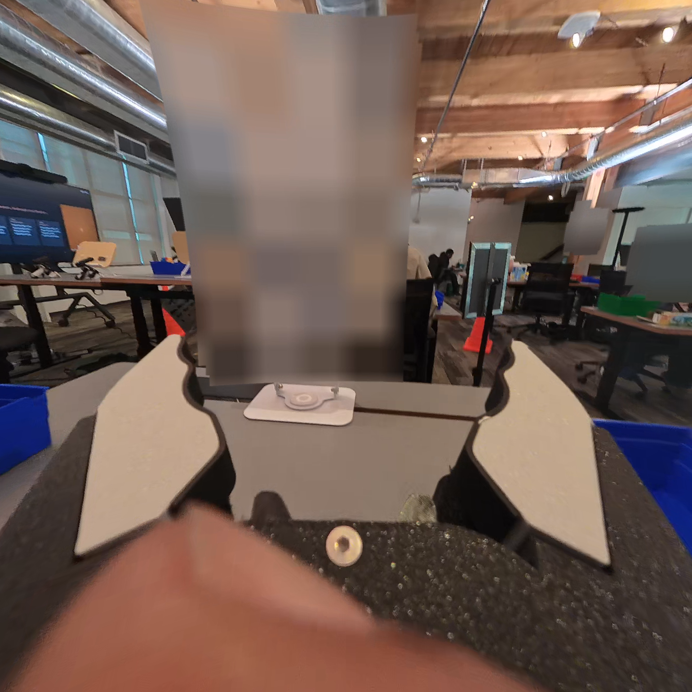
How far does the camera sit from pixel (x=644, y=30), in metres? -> About 3.1m.
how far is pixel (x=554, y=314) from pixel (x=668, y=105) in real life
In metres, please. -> Close to 3.4m.
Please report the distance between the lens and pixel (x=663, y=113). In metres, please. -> About 4.1m from the camera.
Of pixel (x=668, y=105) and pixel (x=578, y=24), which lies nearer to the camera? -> Pixel (x=578, y=24) is the nearer one.
